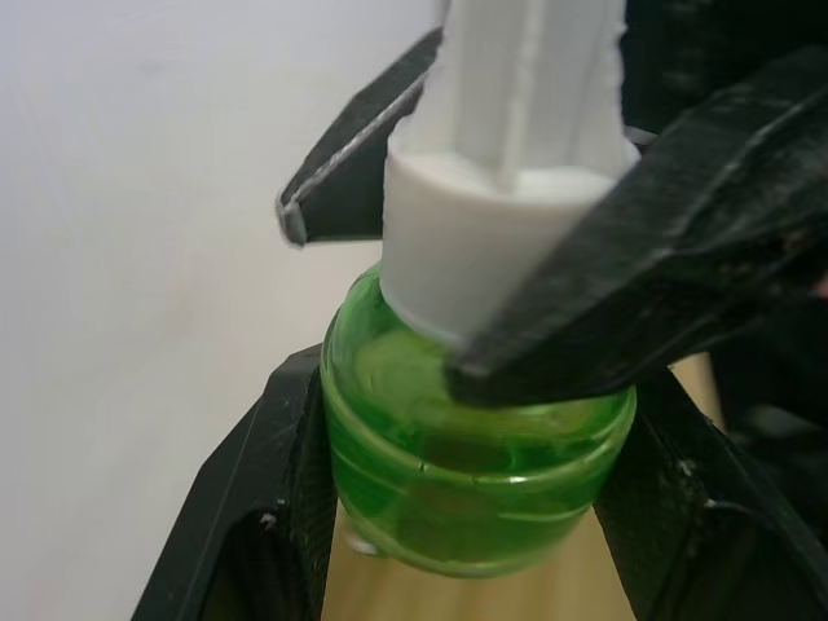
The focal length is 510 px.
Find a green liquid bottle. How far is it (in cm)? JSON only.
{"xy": [463, 492], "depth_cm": 6.1}
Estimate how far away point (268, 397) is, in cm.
6.7
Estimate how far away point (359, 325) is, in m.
0.064
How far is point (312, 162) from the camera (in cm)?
6.1
